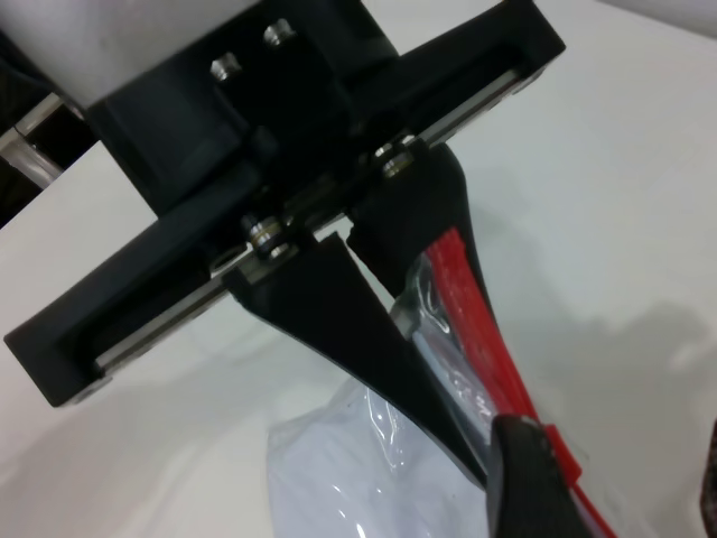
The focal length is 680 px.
depth from camera for the surface at <618, 356>
Options: 300 mm | 106 mm | 178 mm
300 mm
Range to the surface at <560, 129>?
Options: 392 mm | 3367 mm | 803 mm | 1644 mm
392 mm
Please compare the surface at <588, 145> and the surface at <110, 192> and say which is nearer to the camera.
Options: the surface at <110, 192> | the surface at <588, 145>
the surface at <588, 145>
